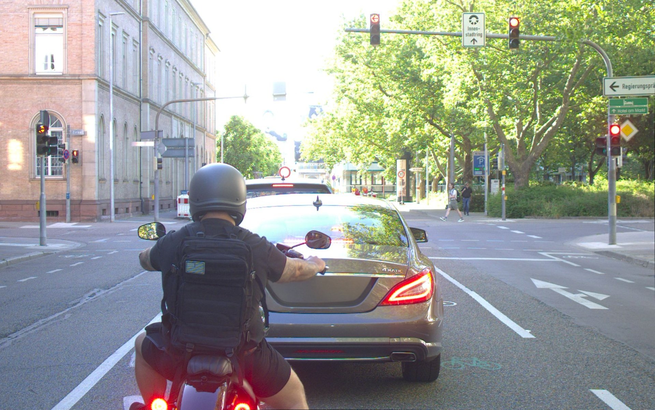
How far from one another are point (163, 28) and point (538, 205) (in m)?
22.5

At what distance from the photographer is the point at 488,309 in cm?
1452

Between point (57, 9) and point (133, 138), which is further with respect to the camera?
point (133, 138)

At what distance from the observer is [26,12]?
48.3 m

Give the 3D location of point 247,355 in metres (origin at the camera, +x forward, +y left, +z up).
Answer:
(4.86, 0.32, -0.64)

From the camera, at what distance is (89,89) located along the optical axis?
4836 cm

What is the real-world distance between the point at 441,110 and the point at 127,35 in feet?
74.5

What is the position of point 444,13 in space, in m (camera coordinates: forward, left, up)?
(52.49, -5.33, 8.35)

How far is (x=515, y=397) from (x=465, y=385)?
54cm

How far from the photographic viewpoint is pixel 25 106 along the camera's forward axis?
4833 cm

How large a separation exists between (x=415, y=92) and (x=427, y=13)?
20.2 m

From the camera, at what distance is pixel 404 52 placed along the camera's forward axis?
2764 inches

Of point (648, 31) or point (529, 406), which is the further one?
point (648, 31)

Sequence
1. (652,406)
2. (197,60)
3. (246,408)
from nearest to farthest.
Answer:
(246,408) < (652,406) < (197,60)

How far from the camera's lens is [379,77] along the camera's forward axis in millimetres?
76905

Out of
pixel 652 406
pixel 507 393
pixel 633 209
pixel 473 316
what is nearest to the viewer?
pixel 652 406

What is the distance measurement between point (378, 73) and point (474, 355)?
2550 inches

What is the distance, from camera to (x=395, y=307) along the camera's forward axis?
314 inches

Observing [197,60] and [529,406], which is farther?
[197,60]

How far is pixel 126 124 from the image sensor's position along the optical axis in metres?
53.7

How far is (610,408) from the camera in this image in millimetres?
8051

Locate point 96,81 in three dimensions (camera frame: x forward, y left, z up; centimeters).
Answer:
(4824, 946, 488)

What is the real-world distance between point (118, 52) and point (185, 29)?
2207 cm
